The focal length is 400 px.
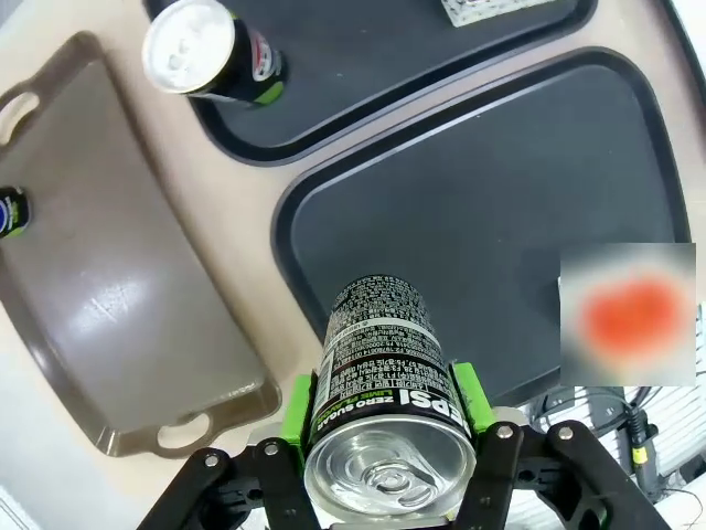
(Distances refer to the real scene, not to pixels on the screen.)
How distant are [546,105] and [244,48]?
0.734 feet

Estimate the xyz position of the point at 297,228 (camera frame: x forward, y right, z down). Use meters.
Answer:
(0.311, -0.044, -0.033)

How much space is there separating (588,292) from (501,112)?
6.07 inches

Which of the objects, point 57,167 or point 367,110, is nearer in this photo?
point 367,110

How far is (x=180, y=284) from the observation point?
0.331m

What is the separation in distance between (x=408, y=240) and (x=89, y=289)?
313 mm

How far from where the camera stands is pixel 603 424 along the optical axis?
52.5 cm

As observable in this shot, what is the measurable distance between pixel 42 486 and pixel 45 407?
28.1 cm

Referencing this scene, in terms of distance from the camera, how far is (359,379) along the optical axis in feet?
0.375

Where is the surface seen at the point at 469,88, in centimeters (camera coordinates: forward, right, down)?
(26.8, 8.7, -13.5)

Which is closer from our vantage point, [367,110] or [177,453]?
[367,110]

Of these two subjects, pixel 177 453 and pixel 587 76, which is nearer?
pixel 587 76

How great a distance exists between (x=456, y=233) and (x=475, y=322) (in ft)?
0.263

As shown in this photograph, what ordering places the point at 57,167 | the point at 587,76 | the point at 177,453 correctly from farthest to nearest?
1. the point at 177,453
2. the point at 57,167
3. the point at 587,76

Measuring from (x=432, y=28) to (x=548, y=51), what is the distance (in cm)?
9.3

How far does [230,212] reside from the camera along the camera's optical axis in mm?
312

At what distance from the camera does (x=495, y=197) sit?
29.3 cm

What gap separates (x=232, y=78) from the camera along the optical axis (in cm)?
19.0

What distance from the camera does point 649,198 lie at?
10.98 inches

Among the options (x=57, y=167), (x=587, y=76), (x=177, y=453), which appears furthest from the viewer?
(x=177, y=453)

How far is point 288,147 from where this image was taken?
0.290 m

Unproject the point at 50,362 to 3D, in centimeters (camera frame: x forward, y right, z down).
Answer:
(36.9, -35.8, 10.9)

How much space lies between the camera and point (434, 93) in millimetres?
272
